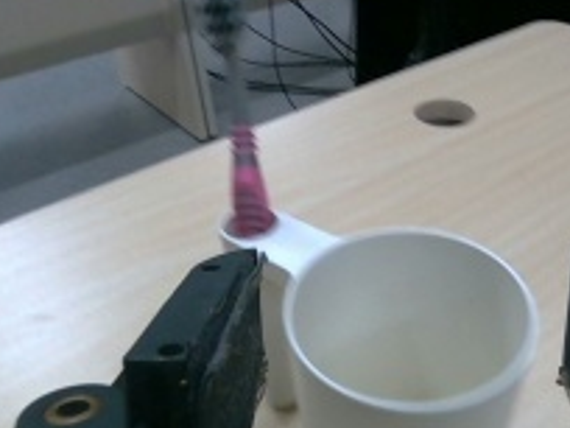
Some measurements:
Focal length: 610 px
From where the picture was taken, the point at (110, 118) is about 209 cm away.
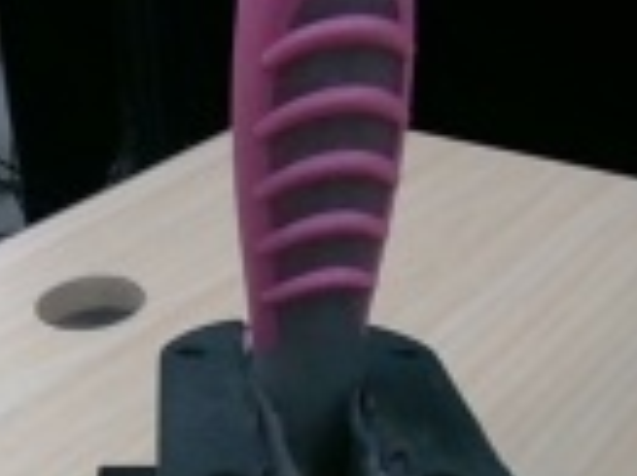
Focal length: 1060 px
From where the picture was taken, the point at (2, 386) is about 41 cm away.
